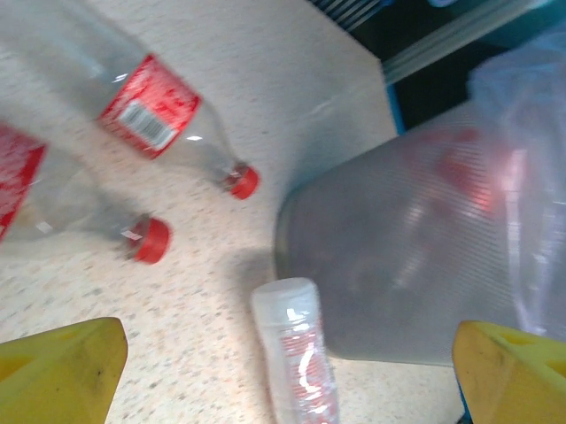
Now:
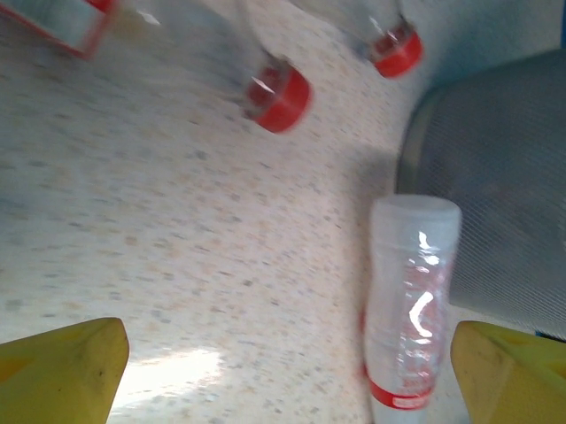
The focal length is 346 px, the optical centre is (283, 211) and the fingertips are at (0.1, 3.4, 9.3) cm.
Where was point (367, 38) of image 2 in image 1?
[218, 177]
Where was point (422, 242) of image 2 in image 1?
[290, 316]
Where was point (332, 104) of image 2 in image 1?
[205, 225]
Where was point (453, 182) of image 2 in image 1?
[314, 261]
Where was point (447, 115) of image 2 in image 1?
[300, 212]
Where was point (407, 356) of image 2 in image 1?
[303, 413]
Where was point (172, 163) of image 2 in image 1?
[73, 303]
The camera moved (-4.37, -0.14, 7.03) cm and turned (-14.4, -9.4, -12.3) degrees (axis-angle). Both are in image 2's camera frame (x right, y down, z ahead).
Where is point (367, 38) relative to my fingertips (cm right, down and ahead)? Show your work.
Match in image 1: (218, 177)
Lens distortion: small
With the camera's turn undone = (218, 177) rotated by (14.4, 9.4, 12.3) degrees = (292, 79)
Shift in x = 292 - 367 = -75 px
Pixels from centre = 292 - 283 = 9 px
Depth = (focal length · move right - pixels from centre · move ahead) / shift = (346 · (-4.37) - 9 · 7.03) / (-75) = (-1512.02 - 63.27) / (-75) = -1575.29 / (-75) = 21.0 cm
Right of the camera ≈ 5.1 cm
Down from the camera ≈ -10.7 cm
Offset = (right, down, depth) - fingertips = (5.1, -10.7, 21.0) - (0.1, 3.4, 9.3) = (5.0, -14.1, 11.7) cm
Between the fingers? no
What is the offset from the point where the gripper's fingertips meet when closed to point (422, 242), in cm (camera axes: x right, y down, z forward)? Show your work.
Match in image 1: (290, 316)
Lens distortion: small
With the camera's turn undone = (290, 316) rotated by (14.4, 9.4, 12.3) degrees = (333, 232)
Shift in x = 333 - 422 = -89 px
Pixels from centre = 333 - 283 = 50 px
Depth = (focal length · move right - pixels from centre · move ahead) / shift = (346 · (-4.37) - 50 · 7.03) / (-89) = (-1512.02 - 351.5) / (-89) = -1863.52 / (-89) = 20.9 cm
Right of the camera = (x - centre x) · depth / focal length = (422 - 283) · 20.9 / 346 = 8.4 cm
Down from the camera = (y - centre y) · depth / focal length = (242 - 211) · 20.9 / 346 = 1.9 cm
Offset = (right, down, depth) - fingertips = (8.4, 1.9, 20.9) - (0.1, 3.4, 9.3) = (8.3, -1.5, 11.6) cm
Between the fingers? no
